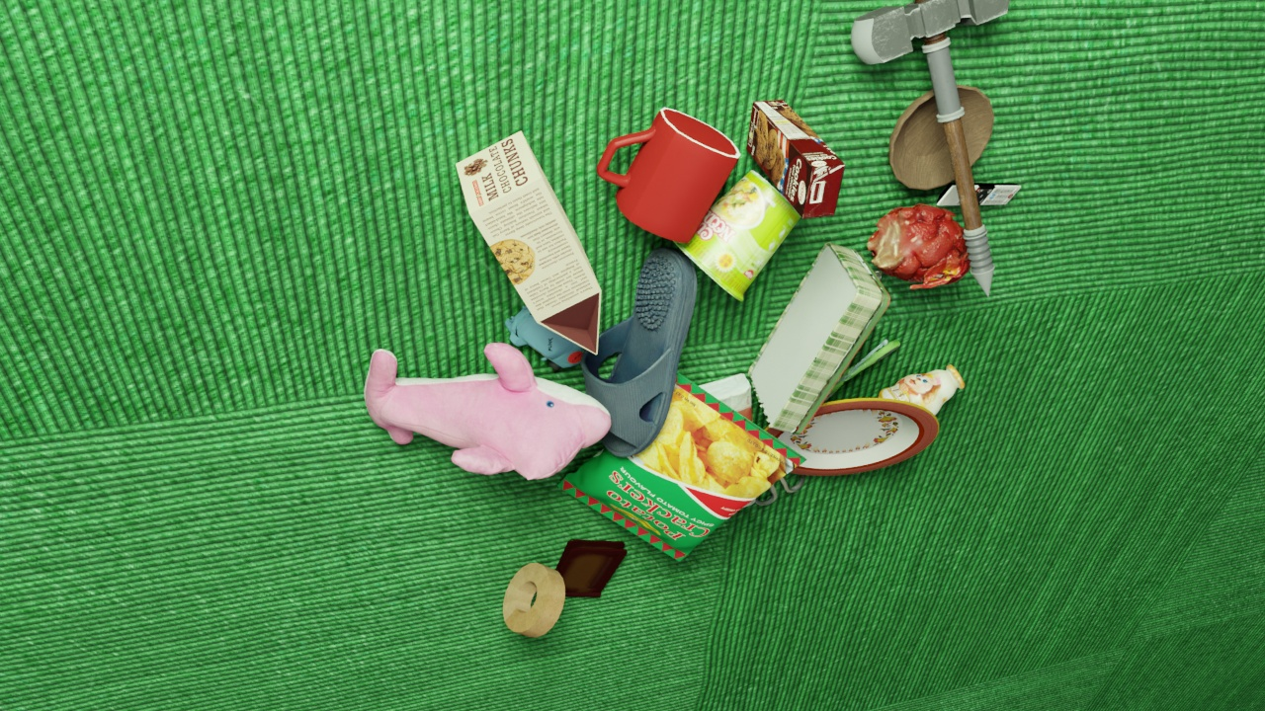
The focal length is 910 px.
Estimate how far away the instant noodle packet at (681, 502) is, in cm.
110.2
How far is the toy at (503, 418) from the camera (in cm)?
95.2
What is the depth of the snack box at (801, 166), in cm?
85.4
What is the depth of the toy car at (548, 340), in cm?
99.0
